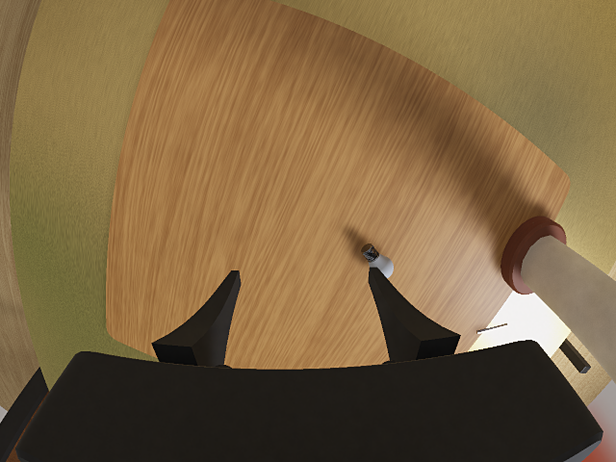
Q: Tell me the distance between the camera and the bulb at pixel [377, 260]. [centimetres] Use a full sentence.
A: From the lens, the bulb at pixel [377, 260] is about 25.2 cm away.
Q: What's the distance to pixel [89, 247] from the camera position in centimetres? Tell me briefly.
A: The distance between the lens and pixel [89, 247] is 26.3 cm.
Q: Guess how far pixel [211, 286] is from the lens. [centimetres] Tell me briefly.
A: Pixel [211, 286] sits 27.8 cm from the camera.
Q: Roughly how far is pixel [484, 166] from the bulb at pixel [377, 260] in the actual scene in centimetres? Use a full sentence.
A: distance from pixel [484, 166] to the bulb at pixel [377, 260] is roughly 13.2 cm
Q: depth of pixel [497, 189]
[centimetres] Tell me briefly.
A: Pixel [497, 189] is at a depth of 24.6 cm.
